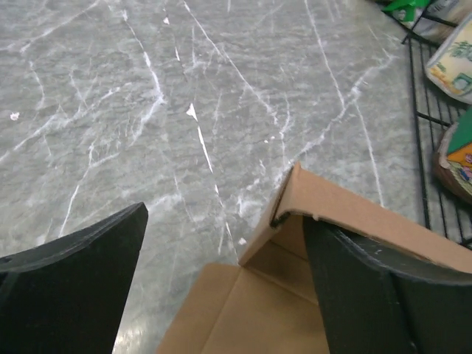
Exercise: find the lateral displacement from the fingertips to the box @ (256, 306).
Should be 2.2 cm to the right.

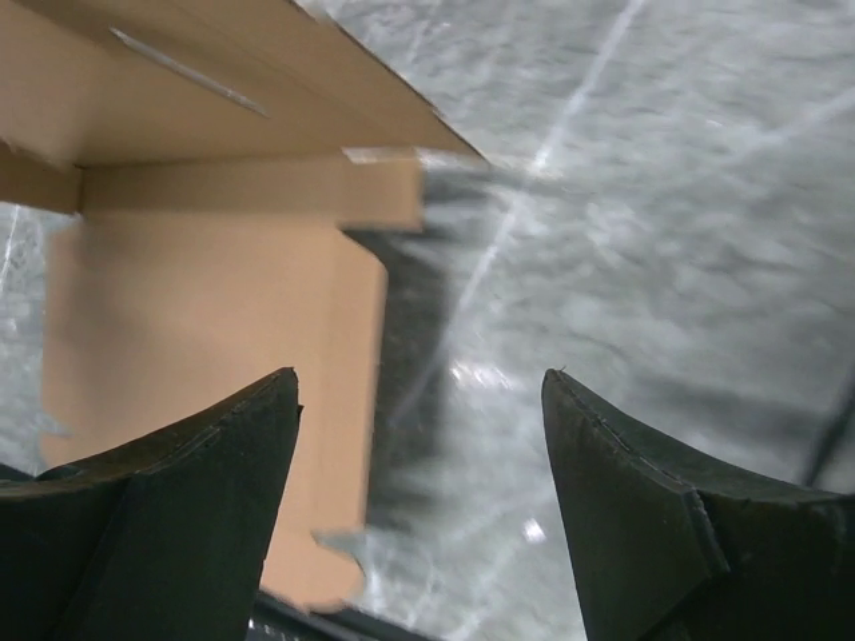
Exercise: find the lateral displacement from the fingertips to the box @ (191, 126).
Should be 8.9 cm to the left.

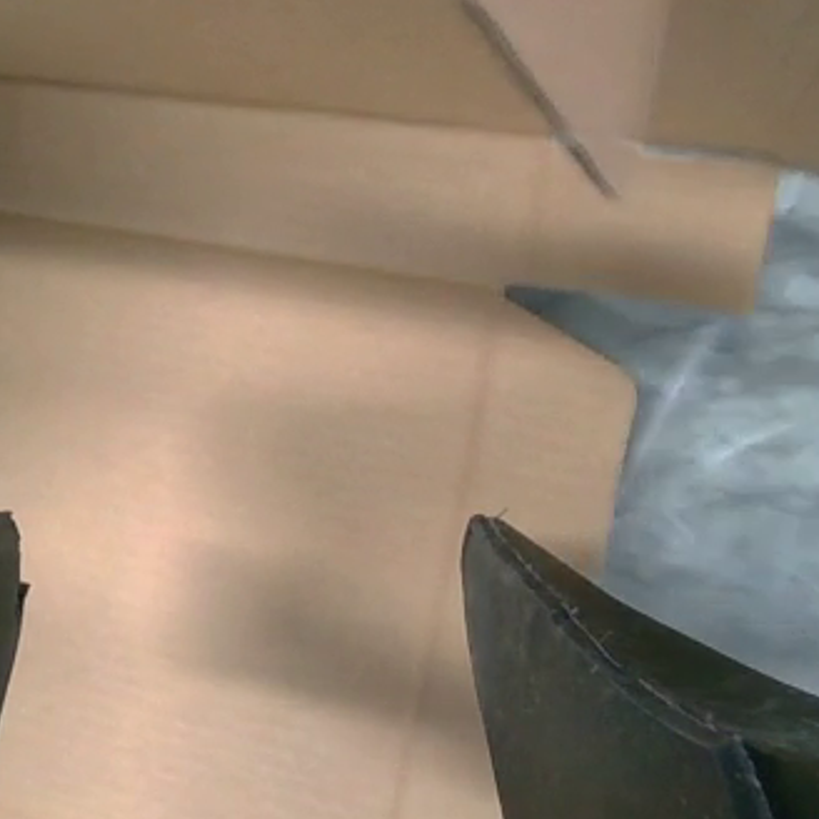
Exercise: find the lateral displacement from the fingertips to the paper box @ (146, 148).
Should be 2.4 cm to the left.

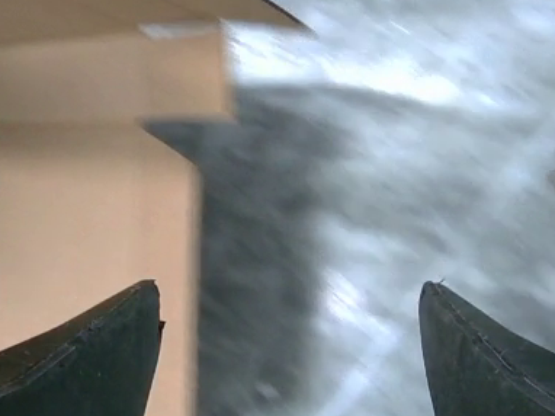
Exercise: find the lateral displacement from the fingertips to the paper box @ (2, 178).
Should be 12.0 cm to the left.

